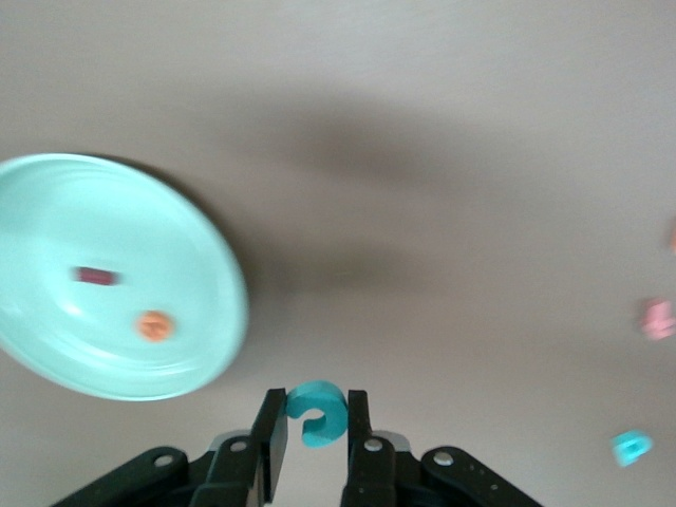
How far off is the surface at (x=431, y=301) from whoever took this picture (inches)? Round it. 12 in
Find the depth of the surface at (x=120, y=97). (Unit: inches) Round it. 10 in
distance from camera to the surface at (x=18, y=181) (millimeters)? 264 mm
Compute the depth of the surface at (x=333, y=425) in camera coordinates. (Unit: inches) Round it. 6 in
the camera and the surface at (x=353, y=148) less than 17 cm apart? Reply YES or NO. NO
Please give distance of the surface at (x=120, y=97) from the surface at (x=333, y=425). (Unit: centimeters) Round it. 23 cm
